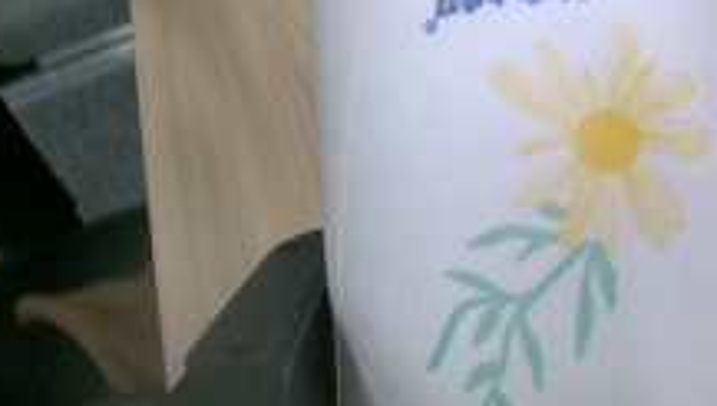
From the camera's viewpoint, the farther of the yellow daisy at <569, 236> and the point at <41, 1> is the point at <41, 1>.
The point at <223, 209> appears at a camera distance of 249 mm.
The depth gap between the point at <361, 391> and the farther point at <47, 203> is 439 mm.
